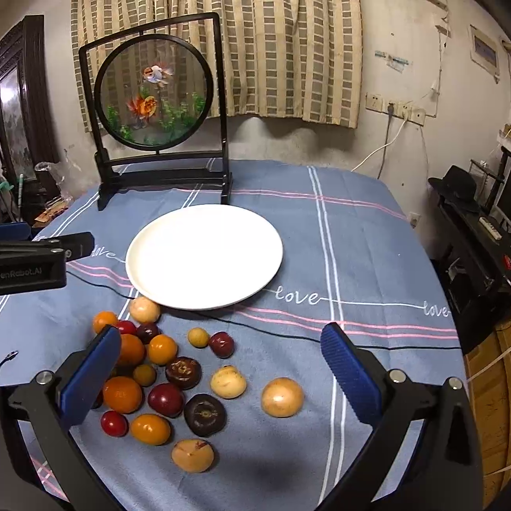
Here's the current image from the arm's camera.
To photograph it on a seamless paper sweep, which of the red fruit at pixel column 114, row 425 or the white plate at pixel column 205, row 256 would need the shorter sheet?
Answer: The red fruit
Which half of the photo could be discarded by mistake without losing the red fruit at pixel column 114, row 425, left or right?
Answer: Right
Going by the picture, should the red fruit at pixel column 114, row 425 be shifted left or right to make it more off-centre?
Answer: Left
Should the robot plan a wider path for the red fruit at pixel column 114, row 425 than for the white plate at pixel column 205, row 256?
Answer: No
